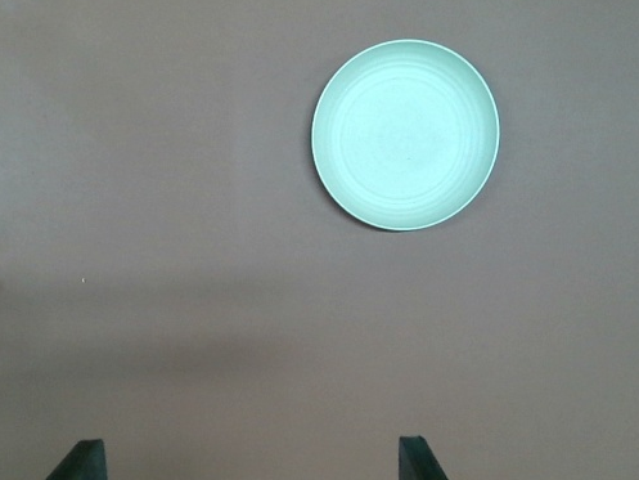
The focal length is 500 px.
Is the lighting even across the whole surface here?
No, there are soft darker bands and patches on the surface, mostly toward the left.
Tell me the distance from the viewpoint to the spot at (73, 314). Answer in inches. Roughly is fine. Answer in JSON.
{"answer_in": 25}
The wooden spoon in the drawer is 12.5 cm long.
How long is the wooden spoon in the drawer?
12.5 cm
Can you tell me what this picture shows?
A pale mint-green plate sits on a plain greyish-brown surface, with two dark gripper tips poking in at the bottom edge.
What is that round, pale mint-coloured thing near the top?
It is a plate with faint rings on its surface.
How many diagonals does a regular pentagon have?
Five
